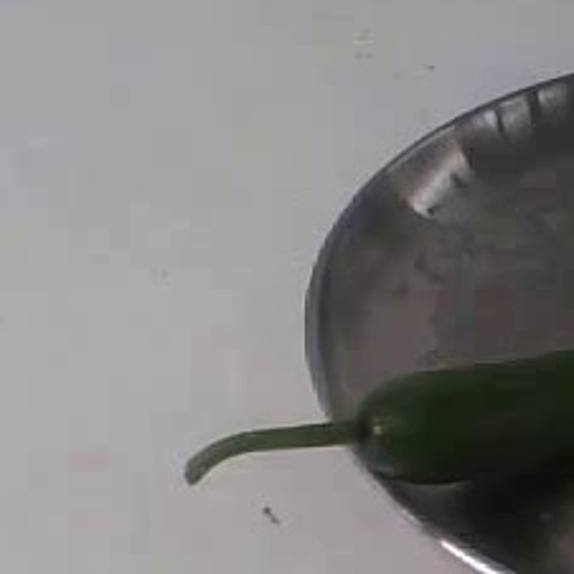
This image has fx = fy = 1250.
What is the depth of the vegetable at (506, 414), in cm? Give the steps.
Actual size ≈ 2.8 cm
Edge pixels: (494, 361), (521, 474)
Size in the image = √((521 - 494)² + (474 - 361)²) = 116 px
Distance from the camera = focal length · actual size / size in the image = 1250 · 2.8 / 116 = 30.2 cm
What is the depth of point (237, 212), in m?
0.426
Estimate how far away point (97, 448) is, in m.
0.340
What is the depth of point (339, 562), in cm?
29.8
